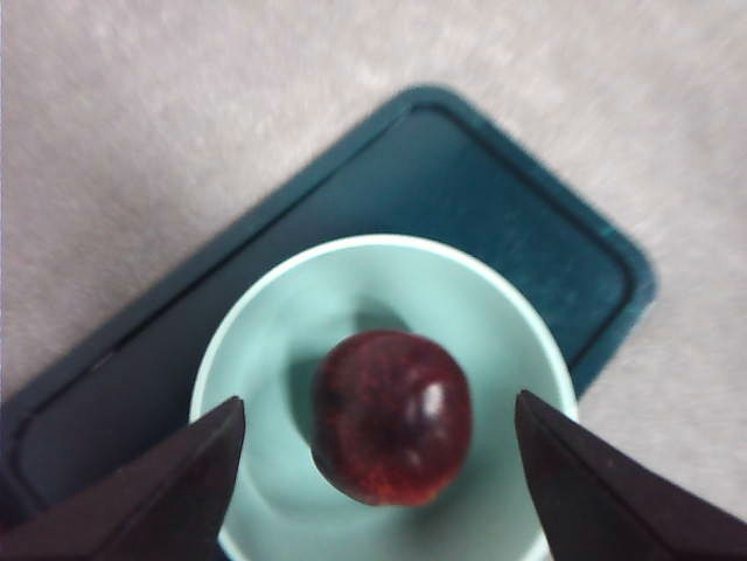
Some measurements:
the apple forward separation from the jaw tips along the approach axis (centimeters): 4.9
the tray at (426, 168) forward offset from the fingertips along the approach axis (centimeters): 16.4
alignment offset from the gripper axis to the tray (centimeters; positive means left and down): [-2.1, -3.1]
gripper lateral delta to the bowl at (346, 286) (centimeters; positive means left): +1.5
